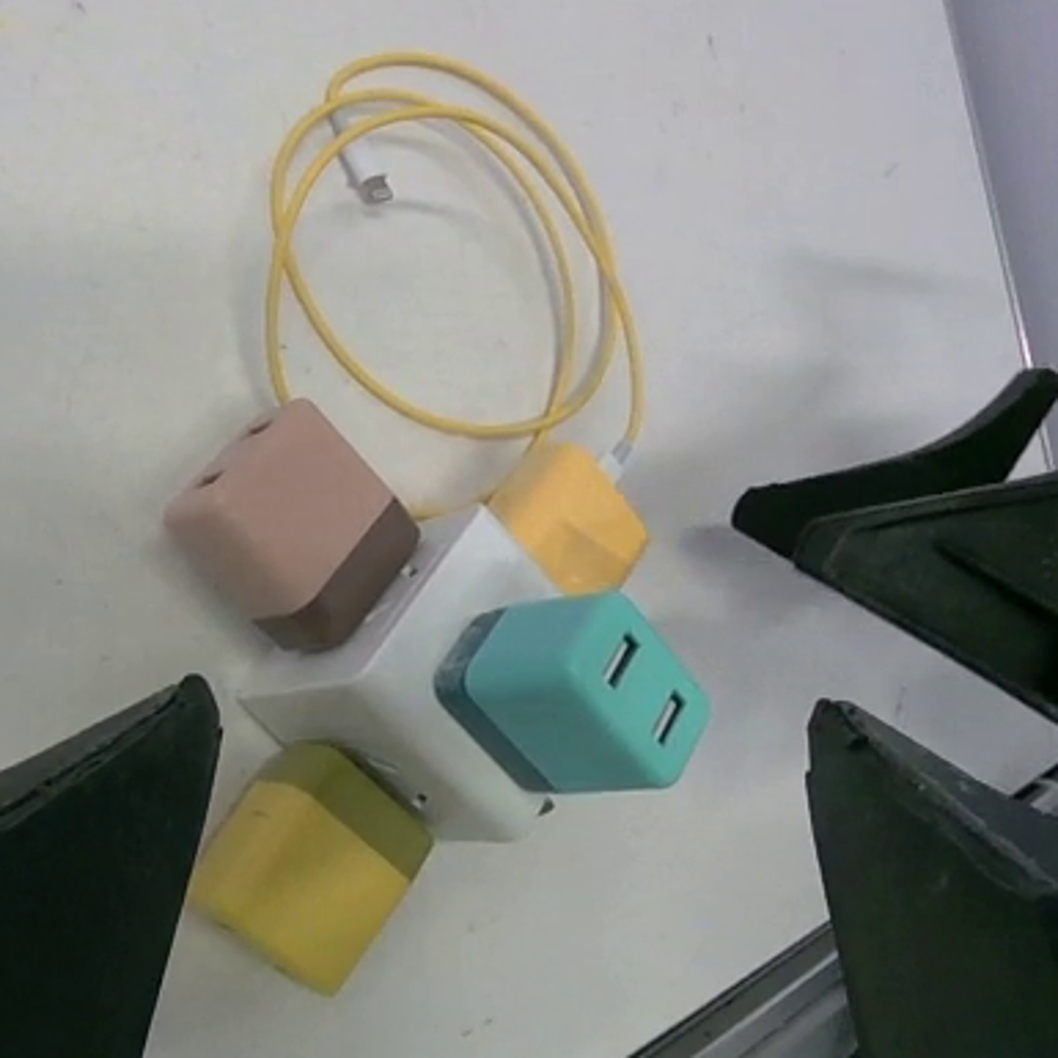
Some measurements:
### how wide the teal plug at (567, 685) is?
I'd put it at 52 millimetres.

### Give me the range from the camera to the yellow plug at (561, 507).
Maybe 288 millimetres.

